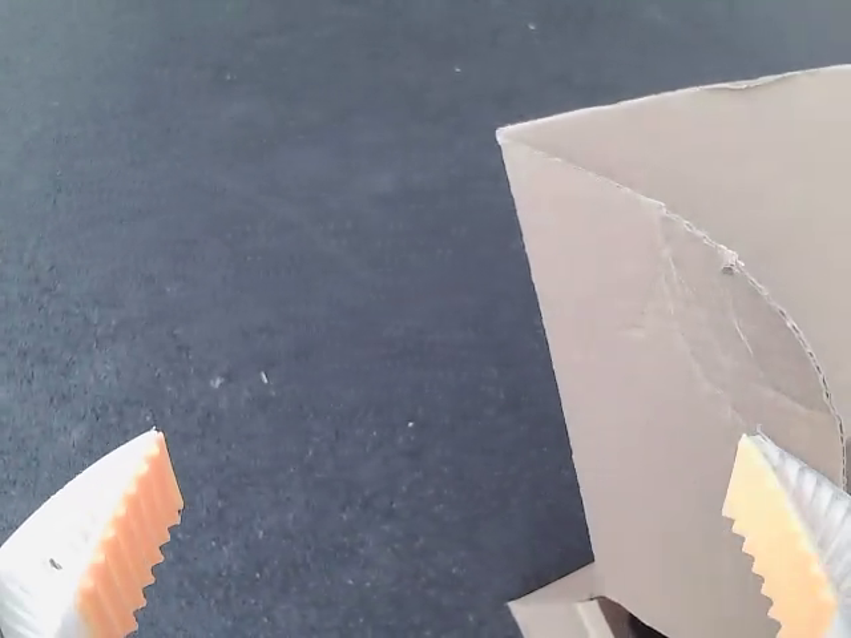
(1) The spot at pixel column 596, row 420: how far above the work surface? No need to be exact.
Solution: Approximately 4 in
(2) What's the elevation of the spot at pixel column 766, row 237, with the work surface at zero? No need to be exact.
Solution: Approximately 6 in
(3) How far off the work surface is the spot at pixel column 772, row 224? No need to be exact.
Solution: Approximately 6 in
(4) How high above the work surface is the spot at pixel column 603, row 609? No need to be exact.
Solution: Approximately 3 in
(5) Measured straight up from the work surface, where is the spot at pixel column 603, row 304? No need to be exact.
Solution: Approximately 5 in
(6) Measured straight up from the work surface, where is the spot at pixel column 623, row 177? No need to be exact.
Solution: Approximately 6 in
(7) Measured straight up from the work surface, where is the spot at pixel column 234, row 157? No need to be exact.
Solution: Approximately 0 in
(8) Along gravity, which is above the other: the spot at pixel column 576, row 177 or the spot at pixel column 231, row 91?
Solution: The spot at pixel column 576, row 177
